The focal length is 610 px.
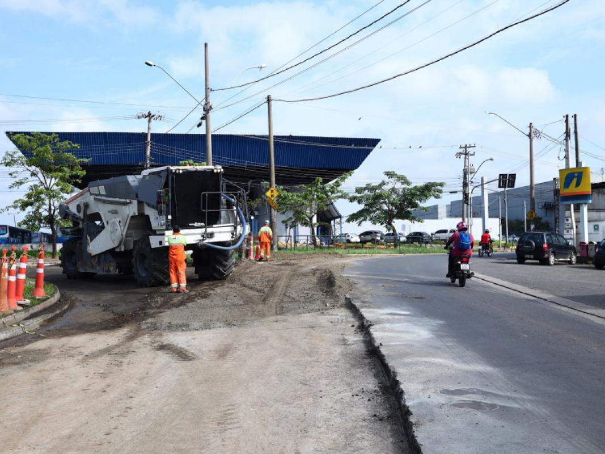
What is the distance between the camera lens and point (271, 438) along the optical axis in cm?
461

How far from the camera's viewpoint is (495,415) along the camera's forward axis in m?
4.88

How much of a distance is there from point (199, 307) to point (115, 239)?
5.88 m

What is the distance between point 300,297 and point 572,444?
9.31m

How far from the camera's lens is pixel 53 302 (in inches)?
524

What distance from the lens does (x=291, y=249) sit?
133 ft

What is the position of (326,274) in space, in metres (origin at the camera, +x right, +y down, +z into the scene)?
(0.69, 1.40, 17.64)

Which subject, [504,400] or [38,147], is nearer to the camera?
[504,400]

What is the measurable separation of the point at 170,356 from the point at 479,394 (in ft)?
12.9

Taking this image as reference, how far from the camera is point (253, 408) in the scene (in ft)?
17.5

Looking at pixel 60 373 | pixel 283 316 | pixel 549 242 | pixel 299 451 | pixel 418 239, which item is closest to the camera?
pixel 299 451

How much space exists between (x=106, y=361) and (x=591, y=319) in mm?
7986

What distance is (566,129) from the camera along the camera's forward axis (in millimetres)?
37523

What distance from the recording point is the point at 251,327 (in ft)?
32.5

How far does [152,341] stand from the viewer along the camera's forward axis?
8.84 m

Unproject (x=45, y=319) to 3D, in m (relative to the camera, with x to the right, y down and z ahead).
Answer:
(-4.81, 1.74, 11.24)

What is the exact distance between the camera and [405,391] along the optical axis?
550 centimetres

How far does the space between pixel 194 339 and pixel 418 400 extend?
14.9 feet

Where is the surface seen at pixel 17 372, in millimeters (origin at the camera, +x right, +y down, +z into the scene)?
(-3308, 1690, 6970)

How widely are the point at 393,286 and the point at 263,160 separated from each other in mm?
40959

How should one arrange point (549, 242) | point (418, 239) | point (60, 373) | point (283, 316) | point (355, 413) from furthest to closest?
point (418, 239), point (549, 242), point (283, 316), point (60, 373), point (355, 413)

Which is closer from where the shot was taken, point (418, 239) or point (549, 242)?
point (549, 242)

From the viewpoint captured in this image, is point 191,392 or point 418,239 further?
point 418,239
